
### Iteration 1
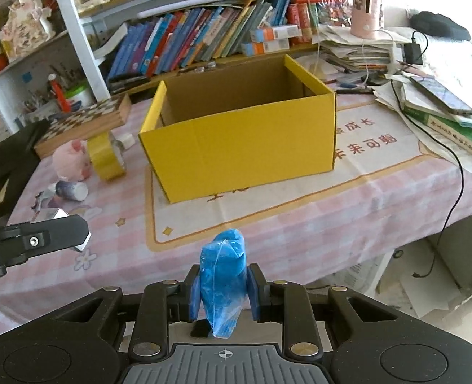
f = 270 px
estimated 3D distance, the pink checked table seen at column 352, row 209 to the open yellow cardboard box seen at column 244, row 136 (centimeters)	16.2
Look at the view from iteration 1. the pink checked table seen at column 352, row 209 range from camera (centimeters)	32.0

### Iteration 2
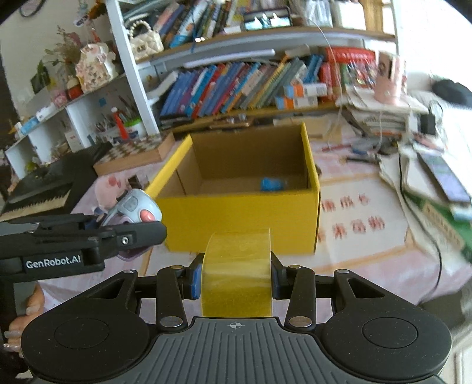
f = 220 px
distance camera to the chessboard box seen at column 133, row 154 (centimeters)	64.0
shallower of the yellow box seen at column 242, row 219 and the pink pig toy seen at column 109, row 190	yellow box
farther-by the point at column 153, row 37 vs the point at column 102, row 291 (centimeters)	45.5

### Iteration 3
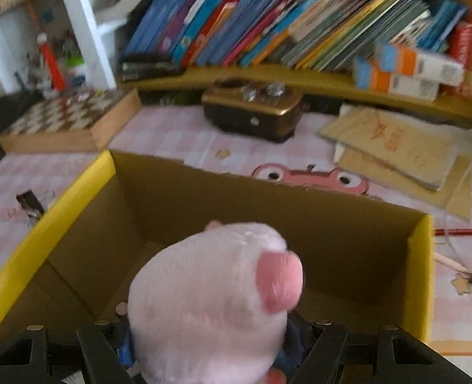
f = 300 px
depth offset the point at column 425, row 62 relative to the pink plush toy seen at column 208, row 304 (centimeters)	29.8
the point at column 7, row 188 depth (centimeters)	41.8

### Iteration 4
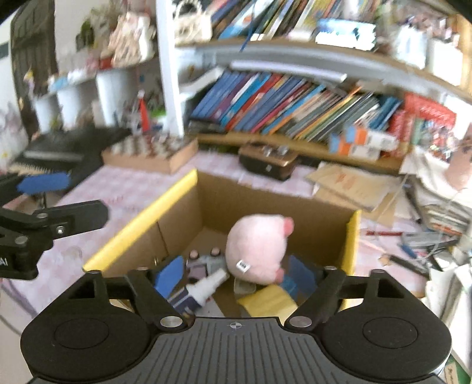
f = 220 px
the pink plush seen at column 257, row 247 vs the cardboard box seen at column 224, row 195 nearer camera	pink plush
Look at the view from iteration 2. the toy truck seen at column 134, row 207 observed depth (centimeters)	16.5
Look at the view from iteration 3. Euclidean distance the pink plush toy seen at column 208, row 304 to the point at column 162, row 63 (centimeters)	54.9
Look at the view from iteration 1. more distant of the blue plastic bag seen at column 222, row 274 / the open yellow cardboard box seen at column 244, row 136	open yellow cardboard box
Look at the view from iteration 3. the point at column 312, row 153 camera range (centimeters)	39.3
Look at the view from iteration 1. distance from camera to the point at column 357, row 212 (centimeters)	32.7
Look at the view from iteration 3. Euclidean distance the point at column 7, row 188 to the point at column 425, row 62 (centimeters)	71.5
